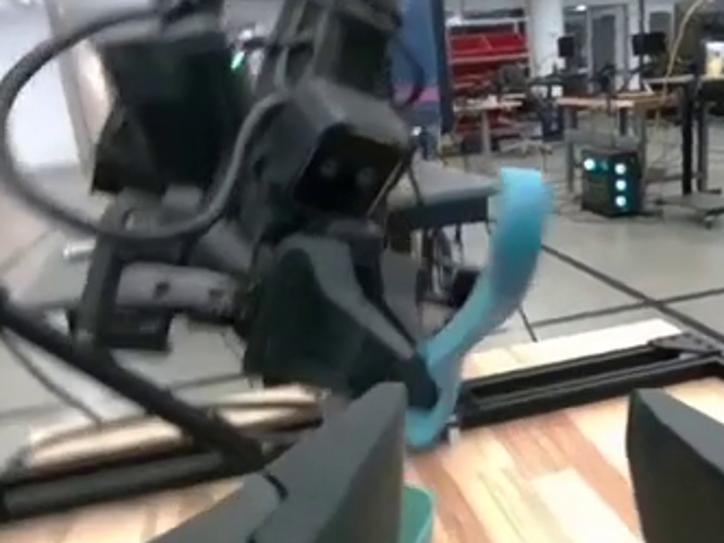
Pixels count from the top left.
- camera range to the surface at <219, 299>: 28 cm
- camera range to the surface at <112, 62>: 32 cm
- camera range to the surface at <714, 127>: 532 cm
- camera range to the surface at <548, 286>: 371 cm
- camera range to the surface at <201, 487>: 66 cm
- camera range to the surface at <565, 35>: 537 cm
